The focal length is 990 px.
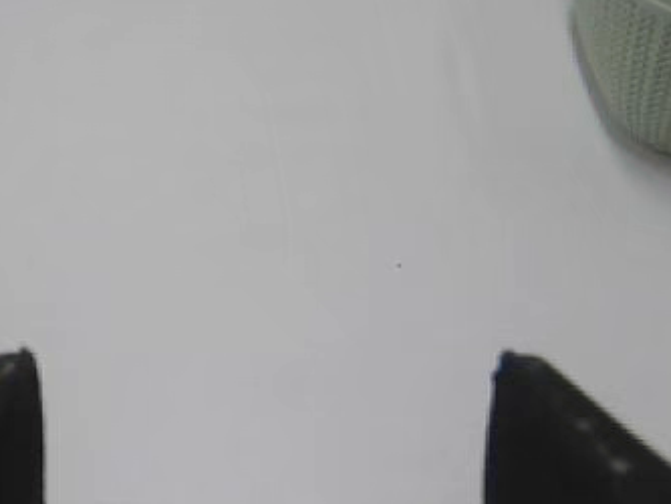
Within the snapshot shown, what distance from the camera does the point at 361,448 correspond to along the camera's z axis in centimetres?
37.8

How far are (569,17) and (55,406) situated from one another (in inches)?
13.40

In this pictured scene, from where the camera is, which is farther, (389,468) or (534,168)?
(534,168)

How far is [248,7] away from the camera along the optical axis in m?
0.535

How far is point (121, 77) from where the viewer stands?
0.495 metres

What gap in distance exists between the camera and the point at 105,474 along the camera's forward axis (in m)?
0.365

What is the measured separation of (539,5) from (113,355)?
308mm

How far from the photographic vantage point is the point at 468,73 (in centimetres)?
51.1

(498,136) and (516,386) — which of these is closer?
(516,386)

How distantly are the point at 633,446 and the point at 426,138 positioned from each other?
38.9 cm

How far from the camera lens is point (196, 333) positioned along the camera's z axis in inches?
15.93

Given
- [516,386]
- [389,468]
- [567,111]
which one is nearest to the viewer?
[516,386]

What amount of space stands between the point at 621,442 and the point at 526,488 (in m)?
0.013

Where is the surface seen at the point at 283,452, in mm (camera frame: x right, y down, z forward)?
(-20, 74, 375)

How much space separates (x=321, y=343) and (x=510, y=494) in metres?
0.293

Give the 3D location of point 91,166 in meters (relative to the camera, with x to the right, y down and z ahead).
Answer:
(-0.115, -0.040, 0.456)

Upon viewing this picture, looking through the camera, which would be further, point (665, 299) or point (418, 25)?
point (418, 25)

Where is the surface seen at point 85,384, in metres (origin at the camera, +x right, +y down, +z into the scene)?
(-0.098, 0.052, 0.387)

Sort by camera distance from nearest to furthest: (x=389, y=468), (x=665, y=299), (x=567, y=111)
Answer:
(x=389, y=468) < (x=665, y=299) < (x=567, y=111)

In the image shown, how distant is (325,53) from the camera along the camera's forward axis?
20.26 inches

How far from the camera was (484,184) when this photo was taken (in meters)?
0.464

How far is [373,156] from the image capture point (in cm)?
47.1

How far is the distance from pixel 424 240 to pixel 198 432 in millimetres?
132
